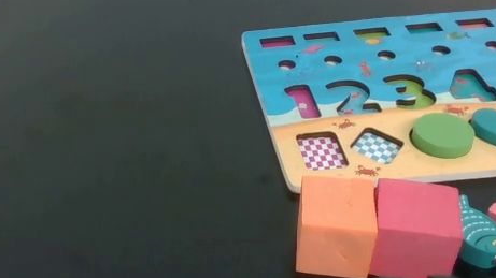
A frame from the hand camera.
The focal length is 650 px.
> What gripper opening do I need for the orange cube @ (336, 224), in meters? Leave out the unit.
0.038
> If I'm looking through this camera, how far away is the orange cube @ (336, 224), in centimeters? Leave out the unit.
32.6
